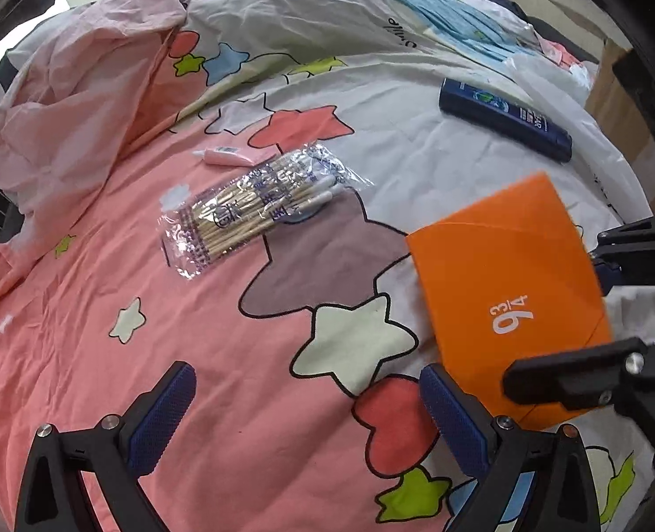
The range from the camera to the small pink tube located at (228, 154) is 187 millimetres.
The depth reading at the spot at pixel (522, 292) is 87 millimetres.
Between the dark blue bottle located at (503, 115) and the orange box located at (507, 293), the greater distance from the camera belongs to the dark blue bottle.
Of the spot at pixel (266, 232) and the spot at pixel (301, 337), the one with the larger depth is the spot at pixel (266, 232).
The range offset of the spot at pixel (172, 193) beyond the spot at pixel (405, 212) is 27 millimetres.
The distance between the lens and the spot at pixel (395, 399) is 110 millimetres.
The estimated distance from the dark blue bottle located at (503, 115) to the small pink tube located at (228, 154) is 232 millimetres.
